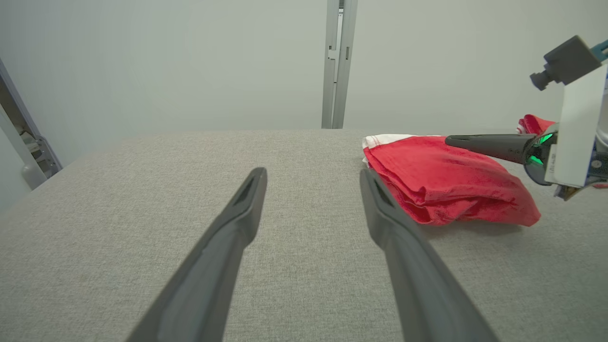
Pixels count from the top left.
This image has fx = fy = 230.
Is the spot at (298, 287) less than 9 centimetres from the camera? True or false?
False.
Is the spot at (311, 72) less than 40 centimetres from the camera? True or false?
False.
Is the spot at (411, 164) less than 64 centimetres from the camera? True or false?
True.
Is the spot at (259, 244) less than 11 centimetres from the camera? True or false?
False.
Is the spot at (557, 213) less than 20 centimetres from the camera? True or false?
False.
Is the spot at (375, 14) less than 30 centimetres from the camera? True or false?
False.
